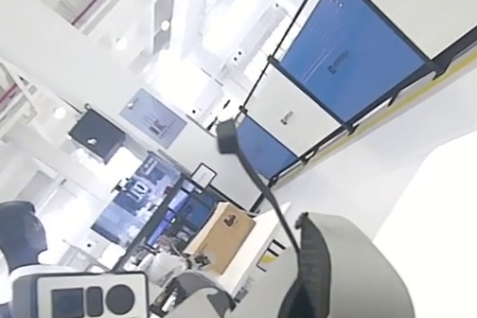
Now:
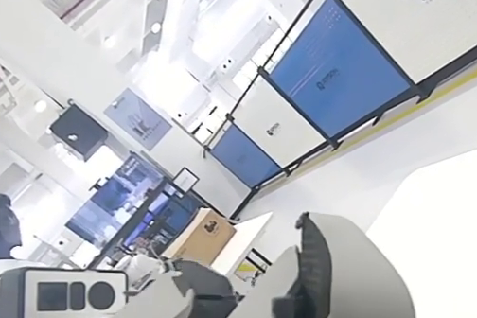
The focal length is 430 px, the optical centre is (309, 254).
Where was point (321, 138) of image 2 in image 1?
[336, 123]
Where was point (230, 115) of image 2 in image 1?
[243, 107]
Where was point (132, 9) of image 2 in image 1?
[141, 9]
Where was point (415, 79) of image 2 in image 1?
[430, 55]
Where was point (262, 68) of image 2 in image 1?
[272, 57]
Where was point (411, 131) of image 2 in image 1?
[428, 108]
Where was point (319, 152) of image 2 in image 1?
[335, 138]
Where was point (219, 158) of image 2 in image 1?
[235, 151]
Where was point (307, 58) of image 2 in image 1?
[317, 42]
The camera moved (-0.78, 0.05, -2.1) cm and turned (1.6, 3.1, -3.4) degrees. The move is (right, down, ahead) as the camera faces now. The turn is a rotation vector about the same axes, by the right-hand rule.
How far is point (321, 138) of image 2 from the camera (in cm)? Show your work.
Match in image 1: (336, 123)
Lens distortion: small
Corrected for the turn = (336, 123) rotated by (-1.6, -3.1, 3.4) degrees = (320, 137)
Parallax in x = 320 - 321 = -1 px, too small to triangulate
Depth by eye ≈ 388.4 cm
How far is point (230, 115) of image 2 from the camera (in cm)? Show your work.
Match in image 1: (243, 107)
Lens distortion: small
Corrected for the turn = (243, 107) rotated by (-1.6, -3.1, 3.4) degrees = (228, 115)
Parallax in x = 228 - 230 = -2 px, too small to triangulate
Depth by eye ≈ 431.0 cm
